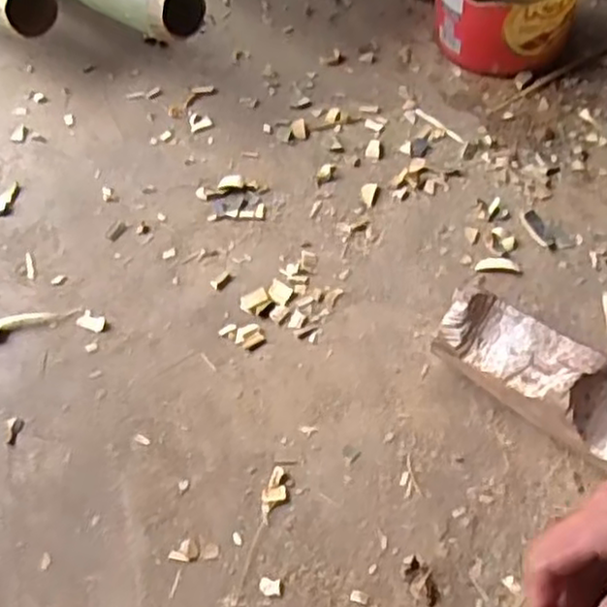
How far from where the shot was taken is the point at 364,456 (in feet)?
1.892

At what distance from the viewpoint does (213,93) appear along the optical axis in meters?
0.767

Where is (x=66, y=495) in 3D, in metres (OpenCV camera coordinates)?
(-0.179, 0.142, 0.582)

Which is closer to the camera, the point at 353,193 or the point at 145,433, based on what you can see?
the point at 145,433

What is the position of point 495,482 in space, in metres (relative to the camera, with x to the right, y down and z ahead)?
(0.143, 0.129, 0.555)

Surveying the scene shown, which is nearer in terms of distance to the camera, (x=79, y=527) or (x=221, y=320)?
(x=79, y=527)

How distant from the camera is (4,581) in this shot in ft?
1.815

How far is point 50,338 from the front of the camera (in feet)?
2.124

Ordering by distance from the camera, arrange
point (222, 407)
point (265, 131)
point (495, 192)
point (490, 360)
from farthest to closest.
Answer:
1. point (265, 131)
2. point (495, 192)
3. point (222, 407)
4. point (490, 360)

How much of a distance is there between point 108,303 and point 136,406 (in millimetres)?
101

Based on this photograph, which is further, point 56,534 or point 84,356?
point 84,356

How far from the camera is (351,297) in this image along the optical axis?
63.8 cm

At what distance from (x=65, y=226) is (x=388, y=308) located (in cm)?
31.7

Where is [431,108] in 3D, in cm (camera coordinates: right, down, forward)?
(12.9, -19.9, 72.3)

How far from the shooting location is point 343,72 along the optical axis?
2.496ft

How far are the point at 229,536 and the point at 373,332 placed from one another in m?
0.194

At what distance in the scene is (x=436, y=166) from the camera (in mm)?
685

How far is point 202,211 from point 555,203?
0.327 m

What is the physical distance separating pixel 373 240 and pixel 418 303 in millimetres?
73

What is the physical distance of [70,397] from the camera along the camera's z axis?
0.621m

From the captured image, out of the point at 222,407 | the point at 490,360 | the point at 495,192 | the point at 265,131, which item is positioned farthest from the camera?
the point at 265,131

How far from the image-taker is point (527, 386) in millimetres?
533

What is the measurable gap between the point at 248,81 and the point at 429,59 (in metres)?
0.195
